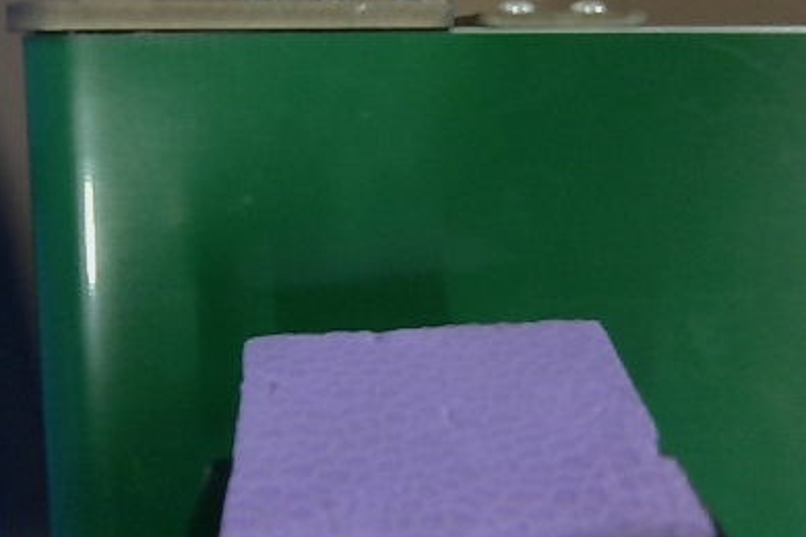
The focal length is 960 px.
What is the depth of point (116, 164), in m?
0.17
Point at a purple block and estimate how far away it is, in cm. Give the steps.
Position in the image: (457, 492)
Edge pixels: (230, 490), (691, 490)
Size in pixels = 691 − 230 = 461 px
True size ≈ 5.8 cm
Depth = focal length × true size / size in pixels = 960 × 5.8 / 461 = 12.1 cm
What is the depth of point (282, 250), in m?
0.18
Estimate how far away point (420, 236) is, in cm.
18.3
